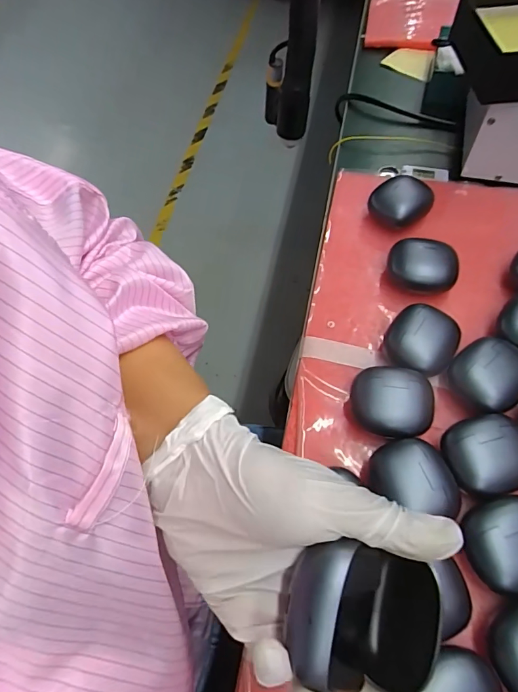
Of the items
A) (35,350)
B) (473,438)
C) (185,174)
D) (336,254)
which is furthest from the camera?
(185,174)

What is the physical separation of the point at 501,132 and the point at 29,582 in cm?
47.4

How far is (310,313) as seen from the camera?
36.5 centimetres

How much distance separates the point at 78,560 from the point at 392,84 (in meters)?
0.644

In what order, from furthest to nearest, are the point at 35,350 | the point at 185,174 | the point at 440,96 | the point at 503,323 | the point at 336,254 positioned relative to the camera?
the point at 185,174
the point at 440,96
the point at 336,254
the point at 503,323
the point at 35,350

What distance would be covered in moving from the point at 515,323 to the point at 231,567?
26.9 cm

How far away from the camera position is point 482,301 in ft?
1.213

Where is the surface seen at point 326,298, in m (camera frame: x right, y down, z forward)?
(0.059, -0.042, 0.368)

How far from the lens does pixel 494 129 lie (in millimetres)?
384

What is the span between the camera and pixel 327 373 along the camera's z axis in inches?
13.36

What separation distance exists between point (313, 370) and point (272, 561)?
0.589ft

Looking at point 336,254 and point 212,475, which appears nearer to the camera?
point 212,475

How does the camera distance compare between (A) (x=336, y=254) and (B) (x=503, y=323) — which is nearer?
(B) (x=503, y=323)

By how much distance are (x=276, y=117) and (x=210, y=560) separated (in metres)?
0.490

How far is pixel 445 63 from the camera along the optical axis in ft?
1.576

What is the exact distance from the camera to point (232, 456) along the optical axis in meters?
0.178

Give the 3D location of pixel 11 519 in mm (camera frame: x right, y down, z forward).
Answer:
(-87, 61, 149)

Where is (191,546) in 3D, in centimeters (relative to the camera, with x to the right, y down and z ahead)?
(-2.9, 8.5, 18.0)

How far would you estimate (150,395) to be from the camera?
21.3 centimetres

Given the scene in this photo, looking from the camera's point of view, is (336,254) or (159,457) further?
(336,254)

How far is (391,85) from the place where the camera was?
56.8cm

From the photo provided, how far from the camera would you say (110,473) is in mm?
159

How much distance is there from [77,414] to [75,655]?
98 mm
